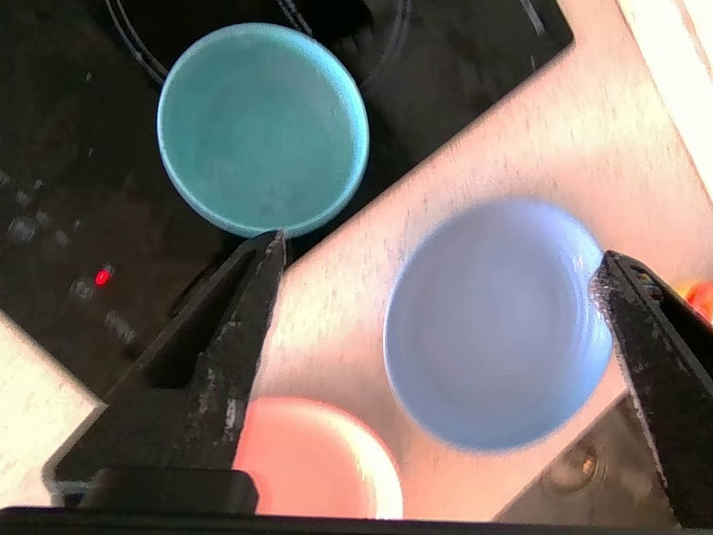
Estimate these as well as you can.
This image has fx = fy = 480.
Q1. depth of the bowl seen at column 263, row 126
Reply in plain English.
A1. 32.5 centimetres from the camera.

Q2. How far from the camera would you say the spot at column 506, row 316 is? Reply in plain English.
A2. I'd estimate 39.1 centimetres.

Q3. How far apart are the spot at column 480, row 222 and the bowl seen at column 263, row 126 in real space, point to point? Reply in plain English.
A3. It's about 17.5 centimetres.

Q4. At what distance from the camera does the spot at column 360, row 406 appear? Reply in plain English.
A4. 37.3 centimetres.

